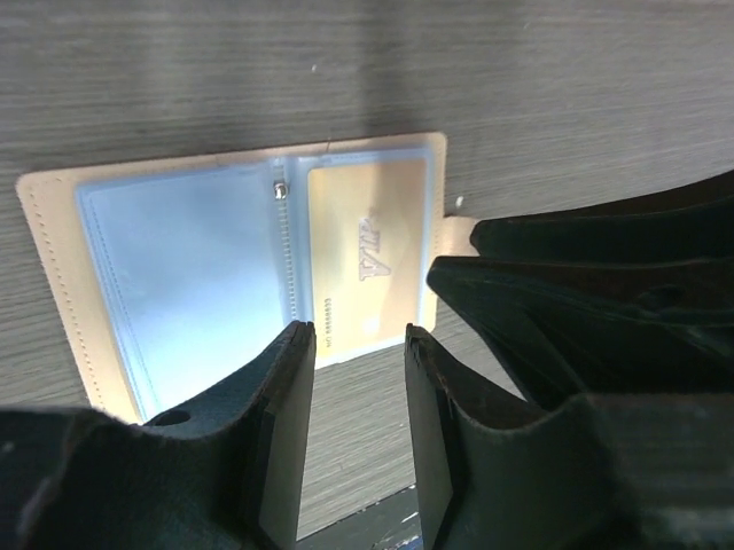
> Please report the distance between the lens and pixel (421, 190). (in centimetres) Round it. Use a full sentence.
From where the picture was taken, pixel (421, 190) is about 21cm away.
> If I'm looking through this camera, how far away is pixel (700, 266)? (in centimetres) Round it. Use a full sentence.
Pixel (700, 266) has a depth from the camera of 10cm.
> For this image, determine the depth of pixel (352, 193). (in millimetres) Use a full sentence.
In camera coordinates, pixel (352, 193) has a depth of 187mm.
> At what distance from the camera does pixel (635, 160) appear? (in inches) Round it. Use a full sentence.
From where the picture was taken, pixel (635, 160) is about 11in away.
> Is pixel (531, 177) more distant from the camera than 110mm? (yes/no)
yes
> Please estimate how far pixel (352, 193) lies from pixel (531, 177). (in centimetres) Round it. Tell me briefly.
Straight-line distance, pixel (352, 193) to pixel (531, 177): 11cm.
